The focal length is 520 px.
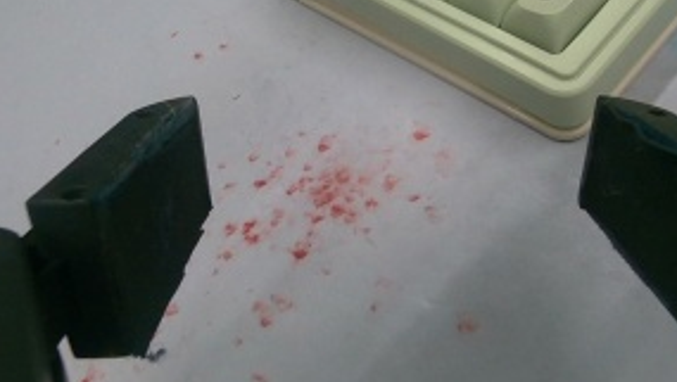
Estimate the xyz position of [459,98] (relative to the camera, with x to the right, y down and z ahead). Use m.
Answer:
(0.037, -0.028, 0.155)

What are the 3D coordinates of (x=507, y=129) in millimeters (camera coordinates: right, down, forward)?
(48, -18, 145)

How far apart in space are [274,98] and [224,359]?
90mm

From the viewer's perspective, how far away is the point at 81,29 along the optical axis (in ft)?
0.857

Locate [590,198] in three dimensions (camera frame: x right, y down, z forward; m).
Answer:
(0.049, 0.001, 0.098)

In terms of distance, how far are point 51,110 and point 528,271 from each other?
0.216 metres

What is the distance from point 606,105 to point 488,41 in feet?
0.166

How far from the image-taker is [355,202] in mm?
154

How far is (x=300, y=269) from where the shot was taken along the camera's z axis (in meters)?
0.151

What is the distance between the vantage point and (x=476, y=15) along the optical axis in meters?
0.137

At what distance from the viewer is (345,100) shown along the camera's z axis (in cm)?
17.3

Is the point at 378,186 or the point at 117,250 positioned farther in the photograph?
the point at 378,186

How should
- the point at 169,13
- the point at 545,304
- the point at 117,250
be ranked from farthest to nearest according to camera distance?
the point at 169,13
the point at 545,304
the point at 117,250

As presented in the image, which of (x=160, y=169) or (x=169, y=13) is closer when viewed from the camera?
(x=160, y=169)

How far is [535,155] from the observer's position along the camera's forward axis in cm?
13.8

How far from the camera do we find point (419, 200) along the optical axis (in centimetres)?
14.6

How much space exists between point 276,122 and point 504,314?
3.93 inches

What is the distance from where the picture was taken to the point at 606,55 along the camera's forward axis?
12.0 centimetres

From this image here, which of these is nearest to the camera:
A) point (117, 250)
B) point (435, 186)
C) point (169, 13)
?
point (117, 250)

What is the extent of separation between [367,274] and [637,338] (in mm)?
67

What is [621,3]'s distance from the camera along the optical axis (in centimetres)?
12.2

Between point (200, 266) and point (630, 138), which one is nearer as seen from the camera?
point (630, 138)
